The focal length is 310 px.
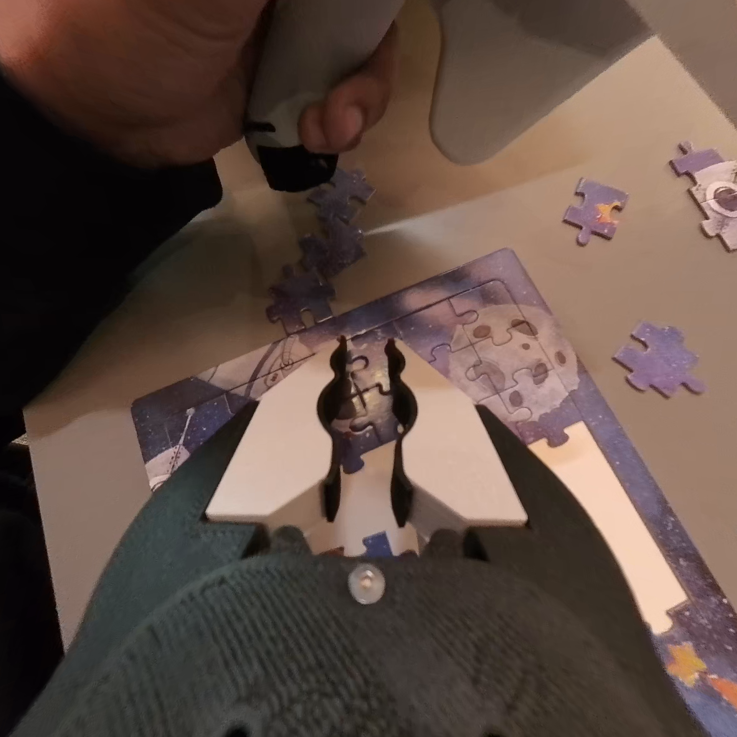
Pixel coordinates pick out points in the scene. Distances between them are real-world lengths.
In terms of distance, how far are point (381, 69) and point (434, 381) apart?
105 millimetres

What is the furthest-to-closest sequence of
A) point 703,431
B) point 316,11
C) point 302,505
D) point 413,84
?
1. point 413,84
2. point 703,431
3. point 316,11
4. point 302,505

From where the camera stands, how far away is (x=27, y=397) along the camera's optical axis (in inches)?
6.17

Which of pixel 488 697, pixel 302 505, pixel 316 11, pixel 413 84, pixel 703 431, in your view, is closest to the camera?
pixel 488 697

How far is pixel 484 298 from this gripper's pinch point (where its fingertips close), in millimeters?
67

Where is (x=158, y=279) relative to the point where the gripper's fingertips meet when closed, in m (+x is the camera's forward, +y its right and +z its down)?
(0.020, -0.118, -0.035)

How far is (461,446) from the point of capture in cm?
7.9

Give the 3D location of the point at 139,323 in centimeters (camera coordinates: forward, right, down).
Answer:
(16.7, -12.4, -2.4)

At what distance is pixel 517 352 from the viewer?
15.7 cm

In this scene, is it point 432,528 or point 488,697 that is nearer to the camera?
point 488,697

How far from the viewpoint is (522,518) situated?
2.50 inches

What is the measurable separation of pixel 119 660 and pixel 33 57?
5.25 inches

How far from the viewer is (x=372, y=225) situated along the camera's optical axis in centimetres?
17.6

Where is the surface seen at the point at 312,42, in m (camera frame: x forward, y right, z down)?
(0.095, -0.017, -0.100)

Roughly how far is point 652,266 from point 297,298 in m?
0.19

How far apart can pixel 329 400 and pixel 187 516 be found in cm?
4.9

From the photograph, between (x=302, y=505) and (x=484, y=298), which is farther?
(x=484, y=298)

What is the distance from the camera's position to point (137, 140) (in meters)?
0.10

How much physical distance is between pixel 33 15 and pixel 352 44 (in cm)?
8.0

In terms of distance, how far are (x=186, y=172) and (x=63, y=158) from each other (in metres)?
0.04

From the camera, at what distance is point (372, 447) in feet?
0.49

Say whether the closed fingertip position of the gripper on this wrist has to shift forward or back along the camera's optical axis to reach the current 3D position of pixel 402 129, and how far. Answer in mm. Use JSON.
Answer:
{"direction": "forward", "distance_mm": 38}

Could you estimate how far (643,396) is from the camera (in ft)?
0.49

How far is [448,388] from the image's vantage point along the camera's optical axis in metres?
0.10

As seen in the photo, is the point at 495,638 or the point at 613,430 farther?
the point at 613,430

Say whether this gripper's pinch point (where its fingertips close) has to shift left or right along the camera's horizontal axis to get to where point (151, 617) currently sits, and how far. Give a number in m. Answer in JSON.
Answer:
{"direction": "left", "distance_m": 0.033}

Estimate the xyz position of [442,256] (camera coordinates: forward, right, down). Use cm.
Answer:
(17.1, 4.1, -6.2)
